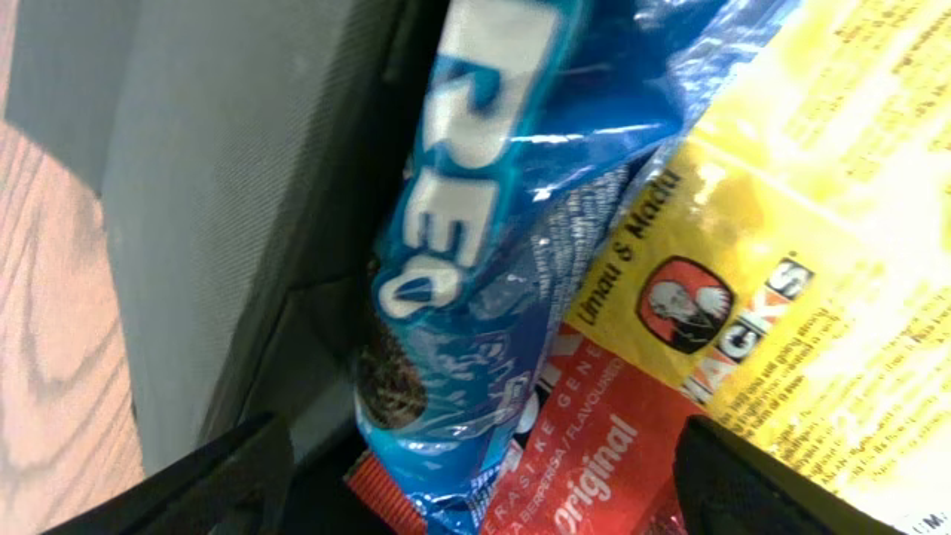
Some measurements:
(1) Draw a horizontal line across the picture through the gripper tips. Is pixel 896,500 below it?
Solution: Yes.
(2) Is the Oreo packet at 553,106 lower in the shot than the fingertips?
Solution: No.
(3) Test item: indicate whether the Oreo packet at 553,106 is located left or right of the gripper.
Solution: Right.
